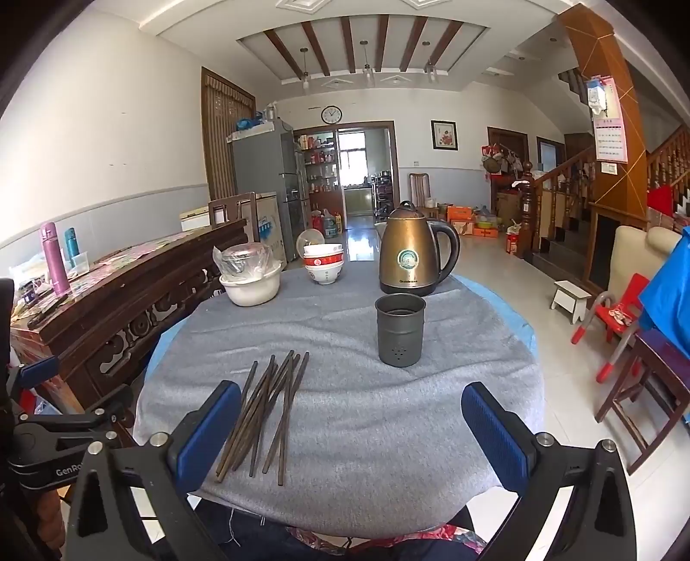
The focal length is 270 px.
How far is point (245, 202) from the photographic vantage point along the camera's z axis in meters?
1.65

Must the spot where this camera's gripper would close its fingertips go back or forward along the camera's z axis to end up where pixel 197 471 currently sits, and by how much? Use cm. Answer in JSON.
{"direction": "back", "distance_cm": 6.4}

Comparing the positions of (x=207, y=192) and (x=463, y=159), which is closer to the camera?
(x=207, y=192)

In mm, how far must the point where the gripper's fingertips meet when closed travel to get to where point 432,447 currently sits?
224

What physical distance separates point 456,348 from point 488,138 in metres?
5.10

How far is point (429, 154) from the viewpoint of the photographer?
3996 millimetres

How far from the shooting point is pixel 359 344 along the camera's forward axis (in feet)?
1.62

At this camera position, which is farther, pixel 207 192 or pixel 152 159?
pixel 207 192

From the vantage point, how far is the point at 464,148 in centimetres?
385.9

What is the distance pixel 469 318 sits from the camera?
0.54 m

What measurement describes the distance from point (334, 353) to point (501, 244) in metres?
3.77

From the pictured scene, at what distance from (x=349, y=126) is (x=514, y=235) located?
3.24 meters

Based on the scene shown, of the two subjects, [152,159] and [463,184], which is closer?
[152,159]

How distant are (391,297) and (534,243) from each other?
3.11m

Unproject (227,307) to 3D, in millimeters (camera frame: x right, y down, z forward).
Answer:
(-347, 9, 700)

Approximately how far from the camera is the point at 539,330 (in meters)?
1.41

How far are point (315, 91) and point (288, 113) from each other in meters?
0.64

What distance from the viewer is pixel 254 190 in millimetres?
2790

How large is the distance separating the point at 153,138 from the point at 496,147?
5.14 m

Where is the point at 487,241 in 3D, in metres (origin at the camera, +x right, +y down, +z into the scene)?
(2.039, -0.923, 3.468)

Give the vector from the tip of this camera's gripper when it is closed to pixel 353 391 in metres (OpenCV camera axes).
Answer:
(0.006, 0.092, 0.247)

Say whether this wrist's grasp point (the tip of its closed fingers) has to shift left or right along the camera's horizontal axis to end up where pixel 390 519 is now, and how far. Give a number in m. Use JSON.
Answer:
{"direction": "right", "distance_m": 0.041}

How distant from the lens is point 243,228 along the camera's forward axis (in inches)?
42.22

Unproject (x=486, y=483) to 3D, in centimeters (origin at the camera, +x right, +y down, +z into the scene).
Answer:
(15.9, 20.8, 22.6)

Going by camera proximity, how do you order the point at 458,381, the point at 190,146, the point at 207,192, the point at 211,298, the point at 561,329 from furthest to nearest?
the point at 207,192, the point at 190,146, the point at 561,329, the point at 211,298, the point at 458,381

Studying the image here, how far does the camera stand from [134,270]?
48.3cm

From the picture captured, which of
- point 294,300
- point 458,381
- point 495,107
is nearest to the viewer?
point 458,381
